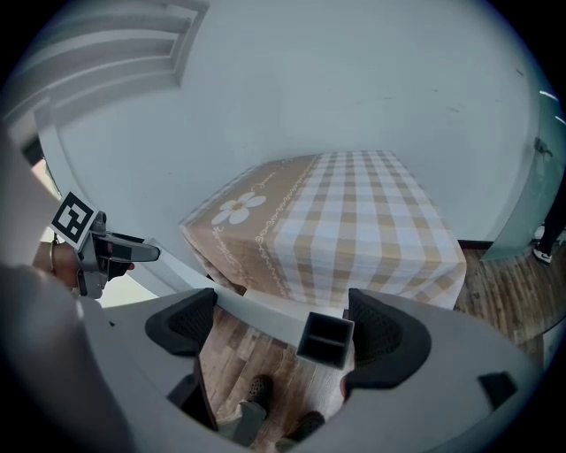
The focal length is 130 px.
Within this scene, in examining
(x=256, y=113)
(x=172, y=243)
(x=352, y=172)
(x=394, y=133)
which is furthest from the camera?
(x=172, y=243)

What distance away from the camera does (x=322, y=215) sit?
0.876 ft

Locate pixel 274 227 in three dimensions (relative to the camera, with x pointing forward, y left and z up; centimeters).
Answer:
(27.7, 1.7, -0.6)

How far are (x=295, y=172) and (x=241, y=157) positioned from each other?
59.0 cm

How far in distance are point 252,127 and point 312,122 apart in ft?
1.218

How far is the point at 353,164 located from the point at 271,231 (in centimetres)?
40.2

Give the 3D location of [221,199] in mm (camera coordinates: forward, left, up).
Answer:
(490, 236, 98)

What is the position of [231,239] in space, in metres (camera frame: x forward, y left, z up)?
(0.312, 0.124, -0.035)

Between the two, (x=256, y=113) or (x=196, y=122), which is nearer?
(x=256, y=113)

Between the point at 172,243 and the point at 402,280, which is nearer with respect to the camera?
the point at 402,280

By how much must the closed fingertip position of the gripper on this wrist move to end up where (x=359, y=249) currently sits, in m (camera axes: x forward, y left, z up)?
(0.084, -0.126, 0.014)

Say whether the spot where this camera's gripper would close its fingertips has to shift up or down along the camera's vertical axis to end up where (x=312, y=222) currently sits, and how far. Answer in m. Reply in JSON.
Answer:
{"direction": "up", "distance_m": 0.058}

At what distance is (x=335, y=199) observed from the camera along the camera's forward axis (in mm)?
296

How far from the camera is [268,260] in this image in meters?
0.300

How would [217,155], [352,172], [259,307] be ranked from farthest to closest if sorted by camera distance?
[217,155], [352,172], [259,307]

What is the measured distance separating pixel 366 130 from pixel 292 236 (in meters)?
0.696

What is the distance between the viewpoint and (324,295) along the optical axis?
32.2 centimetres

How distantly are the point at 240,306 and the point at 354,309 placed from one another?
87 millimetres

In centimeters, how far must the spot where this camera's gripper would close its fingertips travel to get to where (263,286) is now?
36.6

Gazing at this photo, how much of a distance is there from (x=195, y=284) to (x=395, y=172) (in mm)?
540

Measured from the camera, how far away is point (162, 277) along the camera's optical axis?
702mm

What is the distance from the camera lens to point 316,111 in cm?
55.6

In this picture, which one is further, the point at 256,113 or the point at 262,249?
the point at 256,113

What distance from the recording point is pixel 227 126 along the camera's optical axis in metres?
0.760

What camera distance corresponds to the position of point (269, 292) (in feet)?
1.504

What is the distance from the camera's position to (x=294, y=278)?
0.308m

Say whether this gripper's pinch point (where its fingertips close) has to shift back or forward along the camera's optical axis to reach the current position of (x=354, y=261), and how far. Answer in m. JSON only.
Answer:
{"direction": "forward", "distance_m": 0.093}
